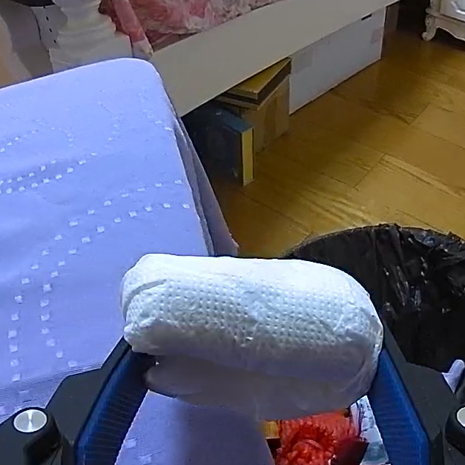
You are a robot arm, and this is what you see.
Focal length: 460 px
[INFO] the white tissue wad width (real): 5.6cm
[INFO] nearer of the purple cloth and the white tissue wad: the white tissue wad
